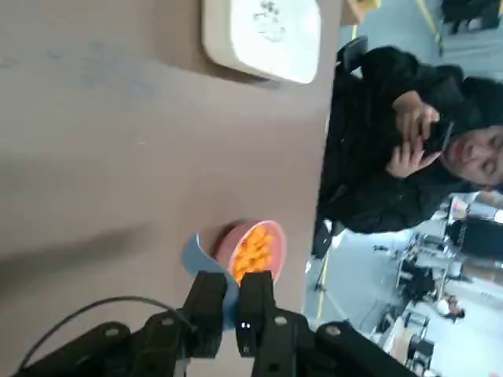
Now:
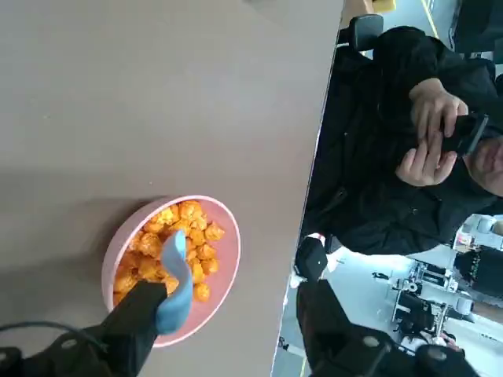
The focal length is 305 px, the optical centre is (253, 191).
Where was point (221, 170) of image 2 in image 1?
[266, 196]
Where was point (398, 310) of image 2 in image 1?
[401, 277]
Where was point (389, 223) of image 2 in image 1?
[381, 209]
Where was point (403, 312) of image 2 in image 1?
[406, 279]
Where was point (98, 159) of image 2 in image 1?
[209, 206]
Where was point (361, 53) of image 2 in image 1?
[351, 73]
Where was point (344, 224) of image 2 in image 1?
[346, 212]
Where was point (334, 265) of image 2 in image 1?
[338, 241]
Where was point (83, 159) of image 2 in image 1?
[203, 207]
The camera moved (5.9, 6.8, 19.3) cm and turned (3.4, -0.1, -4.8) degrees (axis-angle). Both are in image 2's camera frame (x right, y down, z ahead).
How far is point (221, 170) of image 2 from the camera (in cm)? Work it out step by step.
Match in image 1: (266, 196)
Lens distortion: small
Corrected for the turn = (266, 196) rotated by (-3.4, 0.1, 4.8) degrees = (265, 215)
Shift in y = 215 - 170 = 45 px
Pixels from centre = 215 - 191 = 24 px
Depth = (focal length * move down - pixels from centre * move ahead) / shift = (305 * 6.8 - 24 * 19.3) / 45 = (2074 - 463.2) / 45 = 1610.8 / 45 = 35.8 cm
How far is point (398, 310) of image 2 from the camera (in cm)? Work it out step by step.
Match in image 1: (401, 277)
Lens distortion: small
Corrected for the turn = (401, 277) rotated by (-3.4, 0.1, 4.8) degrees = (396, 309)
Shift in x = 396 - 398 = -2 px, too small to triangulate
Estimated depth ≈ 587.0 cm
